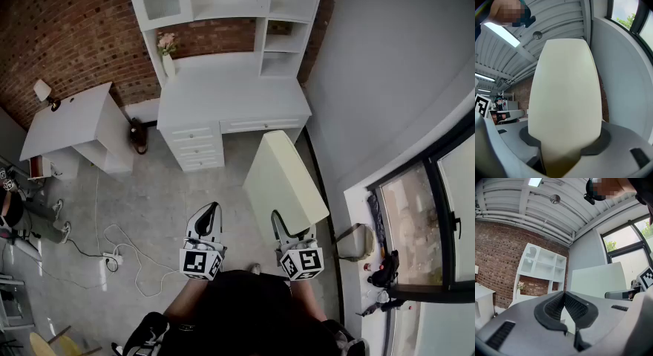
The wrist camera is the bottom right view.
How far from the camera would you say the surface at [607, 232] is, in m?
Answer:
1.143 m.
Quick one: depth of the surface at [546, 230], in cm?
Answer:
125.4 cm.
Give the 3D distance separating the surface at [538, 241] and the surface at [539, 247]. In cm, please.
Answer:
52.9 cm.
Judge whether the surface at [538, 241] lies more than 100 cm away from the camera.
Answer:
Yes.
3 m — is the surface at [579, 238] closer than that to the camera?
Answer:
Yes.
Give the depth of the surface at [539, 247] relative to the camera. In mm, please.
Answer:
1042 mm.
